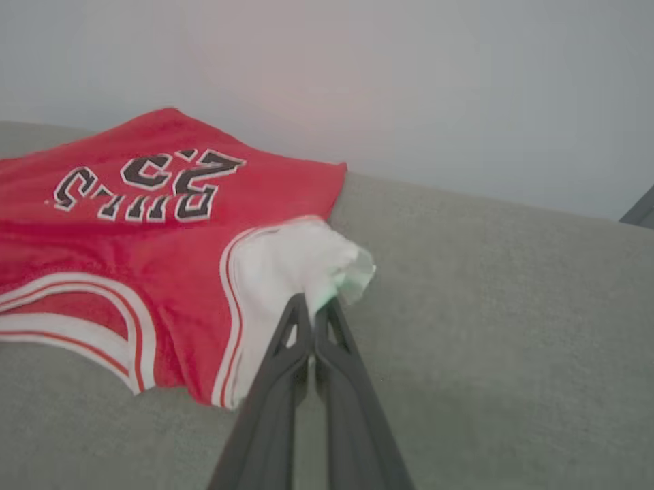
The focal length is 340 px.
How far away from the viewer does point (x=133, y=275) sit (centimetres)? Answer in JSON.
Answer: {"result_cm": 23.7}
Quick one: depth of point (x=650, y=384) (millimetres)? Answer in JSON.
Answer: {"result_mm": 227}
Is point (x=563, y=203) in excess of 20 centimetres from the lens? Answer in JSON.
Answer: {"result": true}
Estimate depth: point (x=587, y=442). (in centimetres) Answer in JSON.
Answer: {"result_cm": 20.3}
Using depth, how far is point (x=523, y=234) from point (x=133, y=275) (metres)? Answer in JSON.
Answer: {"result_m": 0.326}
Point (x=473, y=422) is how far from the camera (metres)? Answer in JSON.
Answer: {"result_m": 0.207}
